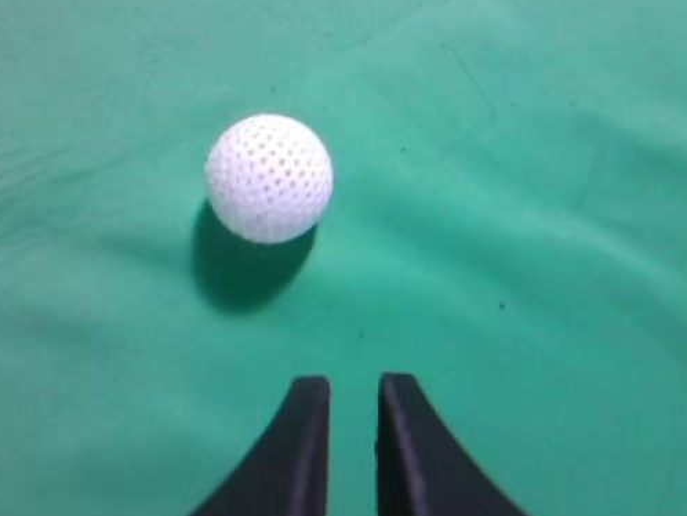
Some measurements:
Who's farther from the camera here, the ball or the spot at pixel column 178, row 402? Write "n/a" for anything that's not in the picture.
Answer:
the spot at pixel column 178, row 402
